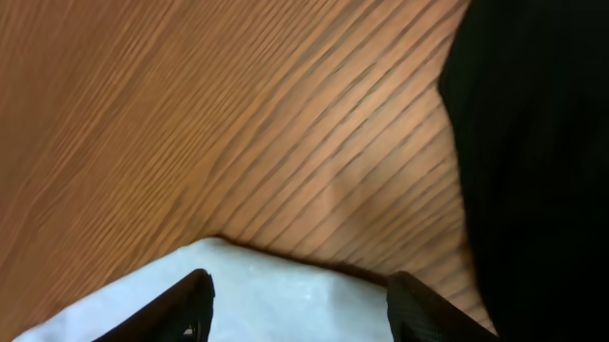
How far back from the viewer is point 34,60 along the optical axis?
0.852 ft

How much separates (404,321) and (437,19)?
0.133 metres

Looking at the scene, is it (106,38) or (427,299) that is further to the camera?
(106,38)

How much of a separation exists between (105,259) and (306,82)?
8.63 inches

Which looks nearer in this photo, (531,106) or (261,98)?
(531,106)

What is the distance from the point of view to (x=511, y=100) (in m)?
0.138

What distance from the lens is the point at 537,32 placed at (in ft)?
0.430

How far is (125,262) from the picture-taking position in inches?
9.68

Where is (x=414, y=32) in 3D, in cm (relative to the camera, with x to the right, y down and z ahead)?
(5.3, -6.6, 15.2)

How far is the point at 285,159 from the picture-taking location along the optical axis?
18.4cm

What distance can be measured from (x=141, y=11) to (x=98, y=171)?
0.411ft

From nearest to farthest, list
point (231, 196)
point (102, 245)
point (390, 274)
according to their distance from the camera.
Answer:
point (390, 274) → point (231, 196) → point (102, 245)

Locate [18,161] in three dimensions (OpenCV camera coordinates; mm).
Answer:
(-265, -9, 285)

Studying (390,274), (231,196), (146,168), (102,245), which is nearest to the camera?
(390,274)

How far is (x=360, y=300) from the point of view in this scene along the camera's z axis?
0.564 ft

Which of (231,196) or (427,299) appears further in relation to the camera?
(231,196)

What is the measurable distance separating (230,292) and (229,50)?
0.153 m

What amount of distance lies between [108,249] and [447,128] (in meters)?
0.262

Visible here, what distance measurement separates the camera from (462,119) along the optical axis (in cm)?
14.6

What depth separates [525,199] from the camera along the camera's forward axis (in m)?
0.140

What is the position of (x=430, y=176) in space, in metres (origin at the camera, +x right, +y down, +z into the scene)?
(0.062, 0.003, 0.157)

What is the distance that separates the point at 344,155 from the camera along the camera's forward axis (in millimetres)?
171

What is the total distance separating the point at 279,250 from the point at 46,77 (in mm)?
245
